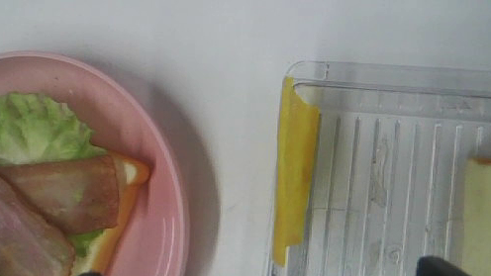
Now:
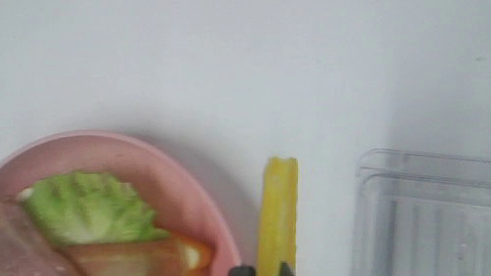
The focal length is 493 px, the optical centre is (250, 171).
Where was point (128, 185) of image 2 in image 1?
[65, 105]
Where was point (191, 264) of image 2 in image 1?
[129, 179]
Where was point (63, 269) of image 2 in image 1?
[0, 190]
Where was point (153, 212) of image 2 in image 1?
[91, 131]
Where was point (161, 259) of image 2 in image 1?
[98, 174]
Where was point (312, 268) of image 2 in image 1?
[243, 179]
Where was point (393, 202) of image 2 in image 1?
[315, 114]
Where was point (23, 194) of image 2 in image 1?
out of view
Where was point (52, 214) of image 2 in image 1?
out of view
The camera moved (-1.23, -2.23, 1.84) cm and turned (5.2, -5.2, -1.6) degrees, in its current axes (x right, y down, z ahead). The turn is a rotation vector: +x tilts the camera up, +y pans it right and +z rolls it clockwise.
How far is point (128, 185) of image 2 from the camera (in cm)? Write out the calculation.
In image 1: (65, 105)
Lens distortion: small
With the camera's turn undone = (65, 105) rotated by (-5.2, 5.2, 1.6) degrees = (117, 147)
Disparity in y = 147 - 185 = -38 px
Pixels from centre = 147 - 171 = -24 px
Depth = (focal length * move down - pixels from centre * move ahead) / disparity = (493 * (-2.23) - (-24) * 1.84) / (-38) = (-1099.39 - (-44.16)) / (-38) = -1055.23 / (-38) = 27.8 cm
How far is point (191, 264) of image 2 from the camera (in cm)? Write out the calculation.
In image 1: (129, 179)
Lens distortion: small
With the camera's turn undone = (129, 179) rotated by (-5.2, 5.2, 1.6) degrees = (174, 221)
Disparity in y = 221 - 264 = -43 px
Pixels from centre = 221 - 171 = 50 px
Depth = (focal length * move down - pixels from centre * move ahead) / disparity = (493 * (-2.23) - 50 * 1.84) / (-43) = (-1099.39 - 92) / (-43) = -1191.39 / (-43) = 27.7 cm
